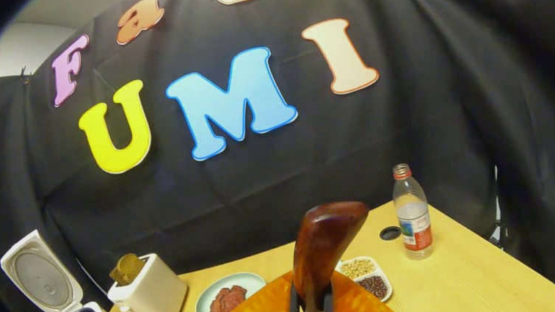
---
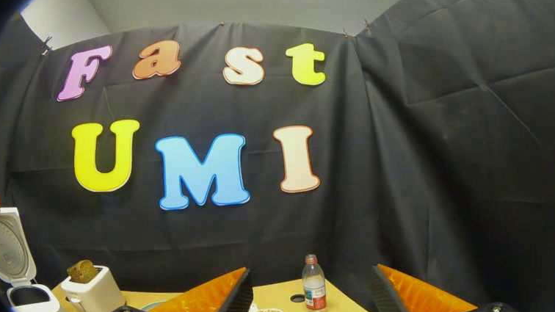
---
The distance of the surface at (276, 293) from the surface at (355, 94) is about 106.2 centimeters.
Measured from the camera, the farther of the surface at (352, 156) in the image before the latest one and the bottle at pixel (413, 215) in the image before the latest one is the surface at (352, 156) in the image before the latest one.
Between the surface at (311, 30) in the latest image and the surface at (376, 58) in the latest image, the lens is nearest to the surface at (376, 58) in the latest image.
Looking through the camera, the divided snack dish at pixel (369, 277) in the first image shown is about 38.1 centimeters away.
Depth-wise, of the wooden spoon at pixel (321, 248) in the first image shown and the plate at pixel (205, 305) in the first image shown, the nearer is the wooden spoon.
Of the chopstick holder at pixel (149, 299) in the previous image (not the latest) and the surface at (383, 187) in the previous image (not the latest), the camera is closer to the chopstick holder at pixel (149, 299) in the previous image (not the latest).
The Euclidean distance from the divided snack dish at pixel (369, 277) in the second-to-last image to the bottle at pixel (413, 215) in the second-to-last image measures 16.8 centimeters.
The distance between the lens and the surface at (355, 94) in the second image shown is 111.0 centimeters.
